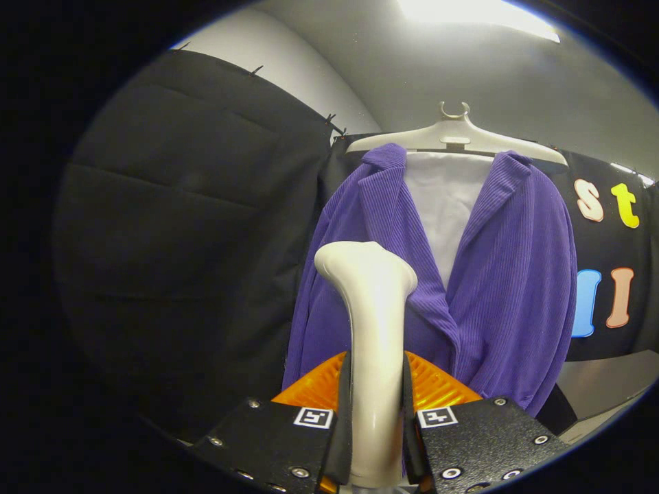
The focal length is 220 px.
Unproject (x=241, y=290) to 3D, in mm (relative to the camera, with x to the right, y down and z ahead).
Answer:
(-310, 166, 730)

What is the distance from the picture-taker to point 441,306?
0.186 m

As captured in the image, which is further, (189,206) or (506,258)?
(189,206)

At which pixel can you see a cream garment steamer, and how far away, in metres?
(373, 315), 0.128 metres

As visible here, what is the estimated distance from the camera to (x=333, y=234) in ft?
0.943

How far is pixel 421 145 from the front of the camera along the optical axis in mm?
289

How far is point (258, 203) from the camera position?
2.602ft

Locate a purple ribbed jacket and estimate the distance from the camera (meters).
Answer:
(513, 274), 0.172 meters

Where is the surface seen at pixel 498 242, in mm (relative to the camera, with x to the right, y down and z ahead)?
(179, -8, 191)

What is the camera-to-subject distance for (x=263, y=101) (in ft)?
2.414

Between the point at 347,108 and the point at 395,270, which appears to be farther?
the point at 347,108

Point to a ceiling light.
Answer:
(472,14)

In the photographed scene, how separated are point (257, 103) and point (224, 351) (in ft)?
3.549

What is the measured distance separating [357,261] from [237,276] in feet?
2.197

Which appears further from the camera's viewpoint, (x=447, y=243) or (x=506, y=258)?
(x=447, y=243)

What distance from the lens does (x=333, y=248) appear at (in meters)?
0.170

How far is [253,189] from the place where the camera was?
0.771 m

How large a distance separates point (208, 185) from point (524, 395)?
888 millimetres

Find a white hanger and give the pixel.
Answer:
[455,137]

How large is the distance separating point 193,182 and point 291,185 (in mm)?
439

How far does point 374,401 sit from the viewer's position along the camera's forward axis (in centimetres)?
8.8
